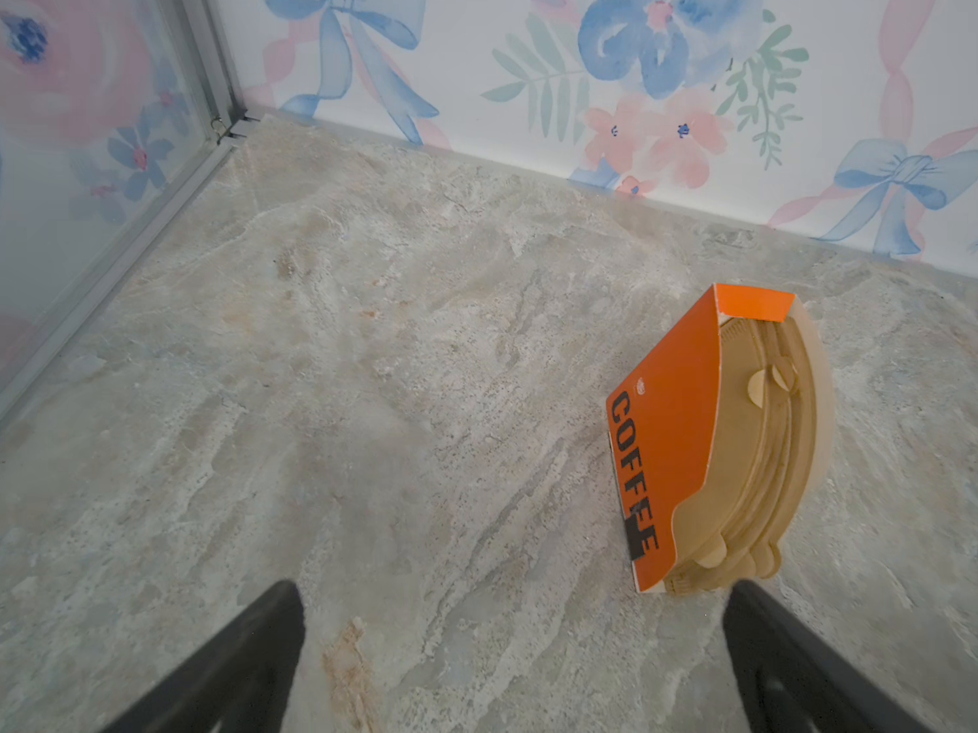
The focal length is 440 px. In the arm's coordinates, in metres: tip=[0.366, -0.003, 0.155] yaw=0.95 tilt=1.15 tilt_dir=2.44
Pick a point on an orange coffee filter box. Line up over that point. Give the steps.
Orange coffee filter box: pixel (667, 438)
Where the gripper would land: (459, 671)
Offset right in the picture ≈ 0.097 m
Offset up in the picture ≈ 0.090 m
Picture right, in the arm's axes = (cos(yaw), sin(yaw)) = (cos(0.95), sin(0.95)) = (0.582, 0.813)
Picture up, in the arm's axes = (-sin(yaw), cos(yaw)) = (-0.813, 0.582)
Move = offset right · picture right + offset up · picture up = 0.097 · (0.582, 0.813) + 0.090 · (-0.813, 0.582) = (-0.017, 0.131) m
New position = tip + move = (0.366, -0.003) + (-0.017, 0.131) = (0.349, 0.128) m
Length of the move = √((-0.017)² + 0.131²) = 0.132 m
Lined up already (within 0.02 m)? 0.132 ≥ 0.02, so no
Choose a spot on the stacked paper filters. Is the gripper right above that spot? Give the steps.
Stacked paper filters: pixel (763, 438)
Where the gripper would land: (459, 671)
Offset right in the picture ≈ 0.143 m
Offset up in the picture ≈ 0.087 m
Picture right, in the arm's axes = (cos(yaw), sin(yaw)) = (cos(0.95), sin(0.95)) = (0.582, 0.813)
Picture up, in the arm's axes = (-sin(yaw), cos(yaw)) = (-0.813, 0.582)
Move = offset right · picture right + offset up · picture up = 0.143 · (0.582, 0.813) + 0.087 · (-0.813, 0.582) = (0.012, 0.167) m
New position = tip + move = (0.366, -0.003) + (0.012, 0.167) = (0.378, 0.164) m
Length of the move = √(0.012² + 0.167²) = 0.167 m
Lined up (within 0.02 m)? 0.167 ≥ 0.02, so no
